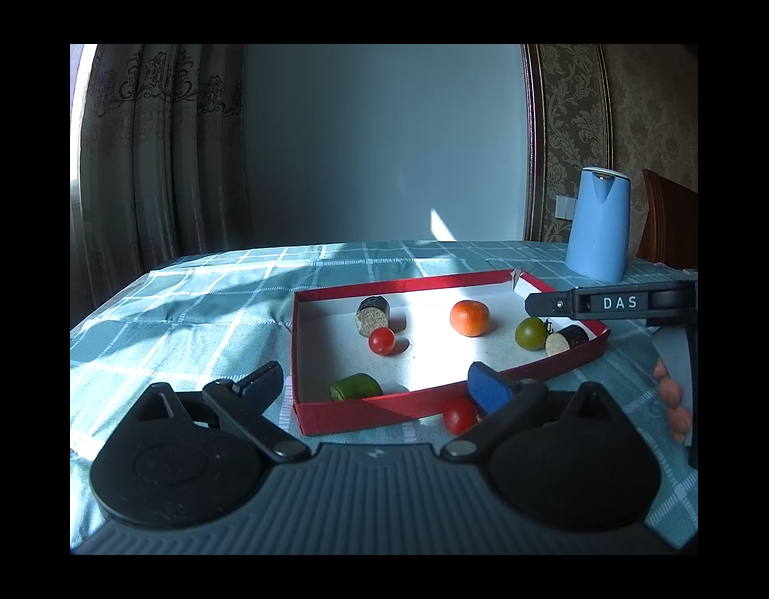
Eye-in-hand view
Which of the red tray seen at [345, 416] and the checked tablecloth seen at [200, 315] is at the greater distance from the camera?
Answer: checked tablecloth
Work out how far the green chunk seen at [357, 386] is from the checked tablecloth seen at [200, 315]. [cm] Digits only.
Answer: 27.2
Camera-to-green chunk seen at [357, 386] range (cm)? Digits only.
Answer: 18.9
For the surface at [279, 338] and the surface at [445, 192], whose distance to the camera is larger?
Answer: surface at [445, 192]
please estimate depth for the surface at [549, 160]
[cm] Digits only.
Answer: 87.9
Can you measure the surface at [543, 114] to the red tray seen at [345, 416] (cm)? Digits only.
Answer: 117.1
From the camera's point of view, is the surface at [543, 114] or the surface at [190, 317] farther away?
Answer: surface at [543, 114]
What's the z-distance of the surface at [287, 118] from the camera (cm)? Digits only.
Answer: 107.6
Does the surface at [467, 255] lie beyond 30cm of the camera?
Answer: Yep.
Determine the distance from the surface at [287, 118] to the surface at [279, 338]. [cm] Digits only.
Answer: 115.5
